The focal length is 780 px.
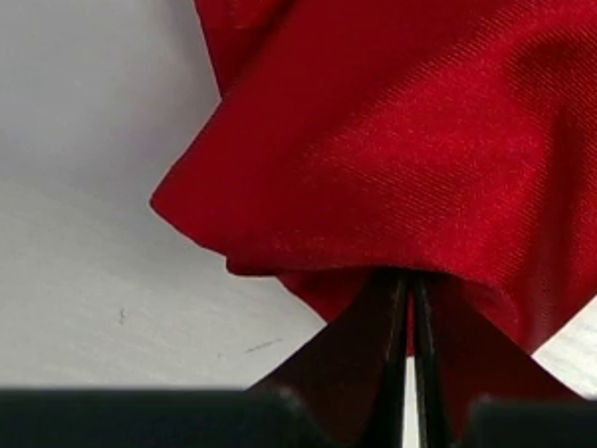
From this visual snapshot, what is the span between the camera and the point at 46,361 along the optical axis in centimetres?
16.6

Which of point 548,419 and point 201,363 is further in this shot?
point 201,363

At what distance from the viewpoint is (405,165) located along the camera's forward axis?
4.67 inches

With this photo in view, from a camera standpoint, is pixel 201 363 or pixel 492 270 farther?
pixel 201 363

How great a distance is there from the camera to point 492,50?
116 mm

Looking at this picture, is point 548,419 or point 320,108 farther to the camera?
point 320,108

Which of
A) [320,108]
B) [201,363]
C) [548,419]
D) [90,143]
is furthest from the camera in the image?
[201,363]

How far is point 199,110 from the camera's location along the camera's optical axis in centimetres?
14.7

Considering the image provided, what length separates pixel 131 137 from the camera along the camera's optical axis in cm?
14.8

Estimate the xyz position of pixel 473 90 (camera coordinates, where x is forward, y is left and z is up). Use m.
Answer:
(0.118, -0.027, 0.021)

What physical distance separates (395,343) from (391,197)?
2.8cm

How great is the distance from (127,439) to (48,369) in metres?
0.140

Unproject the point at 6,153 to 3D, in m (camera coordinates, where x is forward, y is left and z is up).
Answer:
(0.146, 0.051, 0.013)

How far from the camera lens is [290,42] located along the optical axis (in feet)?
0.397

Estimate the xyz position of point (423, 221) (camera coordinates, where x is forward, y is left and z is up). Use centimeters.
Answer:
(12.1, -2.0, 0.0)

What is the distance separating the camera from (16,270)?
157 mm

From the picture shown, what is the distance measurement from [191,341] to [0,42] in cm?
6.9

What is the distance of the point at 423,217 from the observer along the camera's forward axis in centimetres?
12.1

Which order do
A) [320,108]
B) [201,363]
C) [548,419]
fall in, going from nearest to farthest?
[548,419], [320,108], [201,363]

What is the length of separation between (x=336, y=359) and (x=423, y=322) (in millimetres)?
18

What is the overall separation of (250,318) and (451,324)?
0.240 feet

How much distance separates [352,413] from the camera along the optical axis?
74 mm

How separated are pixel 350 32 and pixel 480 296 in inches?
1.95
